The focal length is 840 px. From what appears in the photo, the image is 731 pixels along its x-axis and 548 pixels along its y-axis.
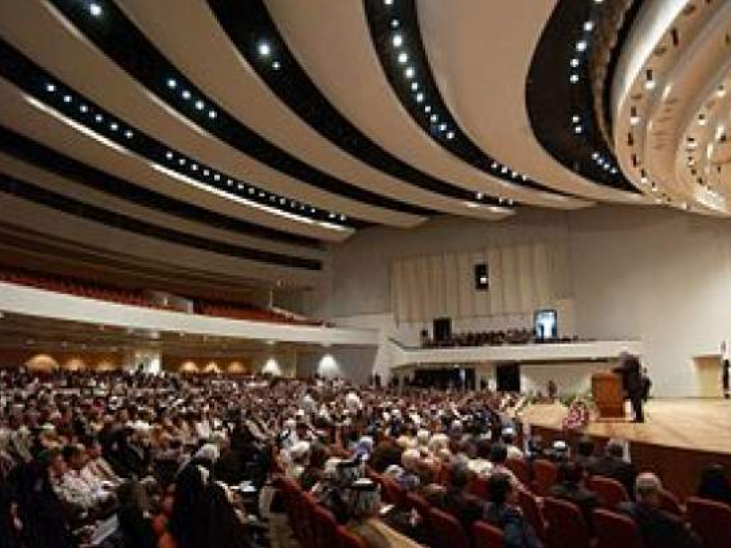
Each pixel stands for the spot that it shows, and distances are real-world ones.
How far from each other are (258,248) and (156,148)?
996 centimetres

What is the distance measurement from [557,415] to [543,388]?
12.8 m

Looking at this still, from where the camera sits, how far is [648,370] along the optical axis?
84.5 ft

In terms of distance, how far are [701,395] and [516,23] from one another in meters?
16.5

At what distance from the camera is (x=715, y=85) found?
11.8 m

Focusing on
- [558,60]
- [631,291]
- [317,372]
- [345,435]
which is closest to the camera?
[345,435]

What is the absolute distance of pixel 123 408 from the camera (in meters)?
11.6

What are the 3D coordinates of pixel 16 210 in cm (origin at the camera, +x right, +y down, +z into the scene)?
(-799, -146, 1918)

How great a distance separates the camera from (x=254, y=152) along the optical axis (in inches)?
818

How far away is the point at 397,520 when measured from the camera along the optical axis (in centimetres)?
517

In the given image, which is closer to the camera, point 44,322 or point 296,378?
point 44,322

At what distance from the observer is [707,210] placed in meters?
22.6

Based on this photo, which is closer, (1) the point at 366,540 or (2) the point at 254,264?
(1) the point at 366,540

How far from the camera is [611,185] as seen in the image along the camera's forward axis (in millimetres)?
22606

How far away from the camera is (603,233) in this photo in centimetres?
2740

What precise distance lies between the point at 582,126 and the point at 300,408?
8.30 m

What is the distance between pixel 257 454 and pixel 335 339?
72.6ft

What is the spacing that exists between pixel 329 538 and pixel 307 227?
25021mm

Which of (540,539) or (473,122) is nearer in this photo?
(540,539)

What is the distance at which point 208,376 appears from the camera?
78.9ft

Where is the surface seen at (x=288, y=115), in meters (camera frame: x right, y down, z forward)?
(-1.53, -3.15, 16.69)

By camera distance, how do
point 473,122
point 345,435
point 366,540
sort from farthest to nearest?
point 473,122, point 345,435, point 366,540

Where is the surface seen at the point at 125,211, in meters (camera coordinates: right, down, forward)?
(-6.77, -1.77, 23.61)
